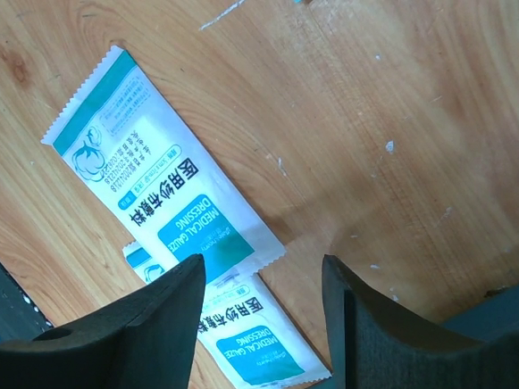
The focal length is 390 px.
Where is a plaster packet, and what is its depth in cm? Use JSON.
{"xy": [119, 136], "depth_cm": 15.8}
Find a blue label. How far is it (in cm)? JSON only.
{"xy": [258, 357], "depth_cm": 18.6}
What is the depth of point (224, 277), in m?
0.171
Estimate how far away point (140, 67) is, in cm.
14.7
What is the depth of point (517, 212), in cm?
12.2
